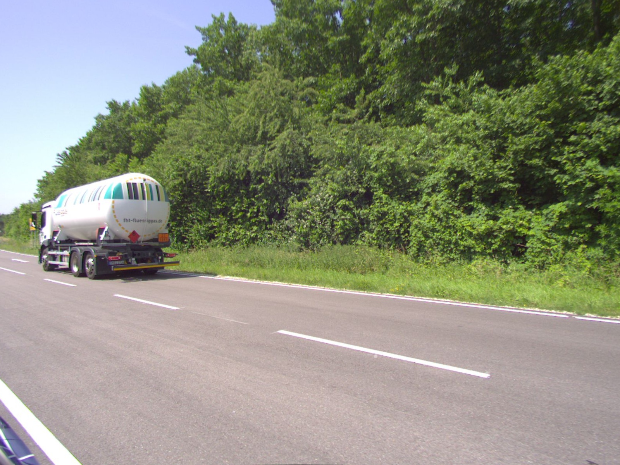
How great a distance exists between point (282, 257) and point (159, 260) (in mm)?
5326

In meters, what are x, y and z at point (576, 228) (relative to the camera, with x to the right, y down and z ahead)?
(7.65, -0.12, 11.30)

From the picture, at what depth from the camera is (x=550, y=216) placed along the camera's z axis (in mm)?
11475

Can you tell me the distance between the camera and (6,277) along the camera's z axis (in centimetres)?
1522

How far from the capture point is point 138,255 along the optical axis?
12.4 meters

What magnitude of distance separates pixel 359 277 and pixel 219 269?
7.05 m

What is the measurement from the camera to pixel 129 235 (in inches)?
467

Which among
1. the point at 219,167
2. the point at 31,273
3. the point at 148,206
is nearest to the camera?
the point at 148,206

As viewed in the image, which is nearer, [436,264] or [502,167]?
[436,264]

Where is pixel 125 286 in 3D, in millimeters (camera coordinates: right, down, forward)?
(-5770, 1630, 11934)

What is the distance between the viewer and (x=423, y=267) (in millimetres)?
12446

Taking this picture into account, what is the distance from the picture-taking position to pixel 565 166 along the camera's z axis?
12360 millimetres

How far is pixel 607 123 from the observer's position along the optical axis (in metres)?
10.6

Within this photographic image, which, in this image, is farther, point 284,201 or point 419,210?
point 284,201

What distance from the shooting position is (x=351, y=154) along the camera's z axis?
1545cm

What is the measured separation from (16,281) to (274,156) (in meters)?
11.6

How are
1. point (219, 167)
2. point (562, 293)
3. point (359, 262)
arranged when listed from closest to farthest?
point (562, 293), point (359, 262), point (219, 167)

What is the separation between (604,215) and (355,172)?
27.4ft

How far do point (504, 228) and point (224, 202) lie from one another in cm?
1518

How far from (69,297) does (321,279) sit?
6809 millimetres

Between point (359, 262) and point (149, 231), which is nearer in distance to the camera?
point (149, 231)

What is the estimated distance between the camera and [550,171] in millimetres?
11216

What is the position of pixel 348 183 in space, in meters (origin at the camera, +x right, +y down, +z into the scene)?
(1.60, -2.00, 16.14)
